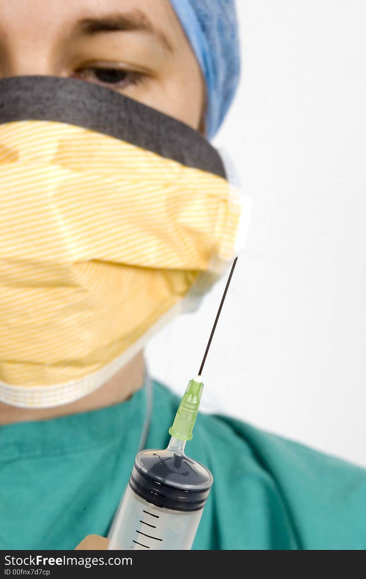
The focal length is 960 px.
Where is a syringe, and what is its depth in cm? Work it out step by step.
Pixel: (166, 482)
Edges: (145, 549), (236, 257)
Apparent span = sqrt((236 - 145)**2 + (549 - 257)**2) = 306 px
Actual span ~ 9.9 cm
Depth = focal length * actual span / apparent span = 960 * 9.9 / 306 = 31.1 cm
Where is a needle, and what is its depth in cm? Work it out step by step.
Pixel: (218, 315)
Edges: (199, 375), (236, 257)
Apparent span = sqrt((236 - 199)**2 + (375 - 257)**2) = 124 px
Actual span ~ 3.9 cm
Depth = focal length * actual span / apparent span = 960 * 3.9 / 124 = 30.2 cm
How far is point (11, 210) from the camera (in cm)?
37.9
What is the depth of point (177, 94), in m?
0.446
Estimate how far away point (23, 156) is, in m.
0.388
